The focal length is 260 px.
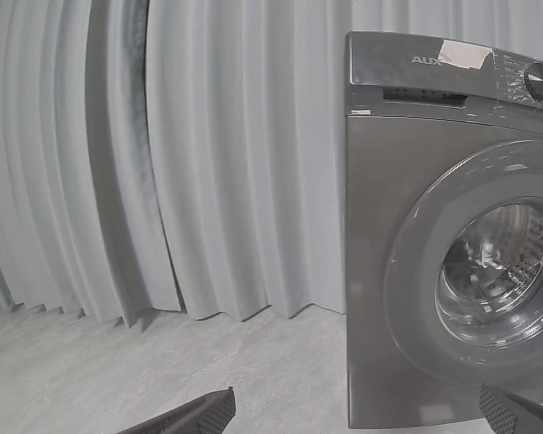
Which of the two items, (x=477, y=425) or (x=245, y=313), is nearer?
(x=477, y=425)

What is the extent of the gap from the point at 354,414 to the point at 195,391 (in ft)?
1.729

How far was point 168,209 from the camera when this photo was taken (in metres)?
1.022

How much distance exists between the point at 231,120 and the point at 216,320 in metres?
0.816

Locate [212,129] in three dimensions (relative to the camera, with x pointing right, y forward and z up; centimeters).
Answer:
(-20.9, 91.8, 29.9)

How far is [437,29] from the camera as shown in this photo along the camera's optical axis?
684 millimetres

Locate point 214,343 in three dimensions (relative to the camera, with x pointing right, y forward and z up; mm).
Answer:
(-244, 983, -484)

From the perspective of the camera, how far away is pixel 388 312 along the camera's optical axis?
1.215ft

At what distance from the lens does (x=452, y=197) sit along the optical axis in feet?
1.063

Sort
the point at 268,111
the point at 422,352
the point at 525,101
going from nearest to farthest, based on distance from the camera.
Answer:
the point at 525,101
the point at 422,352
the point at 268,111

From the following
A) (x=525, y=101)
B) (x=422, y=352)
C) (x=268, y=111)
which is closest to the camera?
(x=525, y=101)

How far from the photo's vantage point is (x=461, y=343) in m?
0.370

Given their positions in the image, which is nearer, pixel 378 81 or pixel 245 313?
pixel 378 81

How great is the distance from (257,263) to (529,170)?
0.970 m

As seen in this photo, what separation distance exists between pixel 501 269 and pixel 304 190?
27.27 inches

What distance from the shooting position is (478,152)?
29.7 cm

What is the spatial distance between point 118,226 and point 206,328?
55.4cm

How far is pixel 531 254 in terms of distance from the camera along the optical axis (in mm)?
385

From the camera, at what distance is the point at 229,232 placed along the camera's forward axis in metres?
1.013

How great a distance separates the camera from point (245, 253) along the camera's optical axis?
1.061 meters

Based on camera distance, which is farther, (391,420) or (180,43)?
(180,43)

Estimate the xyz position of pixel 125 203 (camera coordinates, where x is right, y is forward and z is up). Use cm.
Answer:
(-60.1, 107.1, 6.9)

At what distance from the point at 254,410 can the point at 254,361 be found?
214 millimetres
